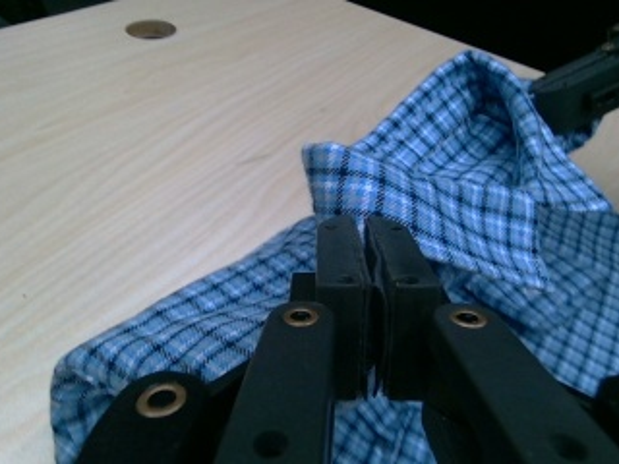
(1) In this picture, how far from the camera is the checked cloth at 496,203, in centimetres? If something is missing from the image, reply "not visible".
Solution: Somewhere near 15.9 cm.
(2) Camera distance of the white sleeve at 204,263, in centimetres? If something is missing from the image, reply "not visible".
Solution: not visible
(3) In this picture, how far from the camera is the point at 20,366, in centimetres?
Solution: Looks like 18.7 cm.
